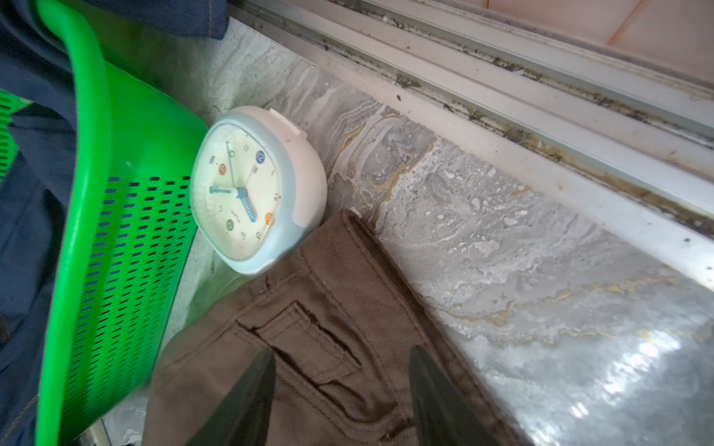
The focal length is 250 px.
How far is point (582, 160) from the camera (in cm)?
12.3
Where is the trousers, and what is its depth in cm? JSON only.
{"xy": [333, 309], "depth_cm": 15.1}
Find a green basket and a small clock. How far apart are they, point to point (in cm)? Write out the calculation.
Green basket: at (130, 228), depth ≈ 16.9 cm
Small clock: at (259, 181), depth ≈ 15.4 cm
Gap in the image plane ≈ 9.6 cm
Depth gap = 16.9 − 15.4 = 1.5 cm
Distance = √(gap in the image plane² + depth gap²) = √(9.6² + 1.5²) = 9.7 cm
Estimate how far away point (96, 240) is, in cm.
15.3
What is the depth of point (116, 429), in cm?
35.6
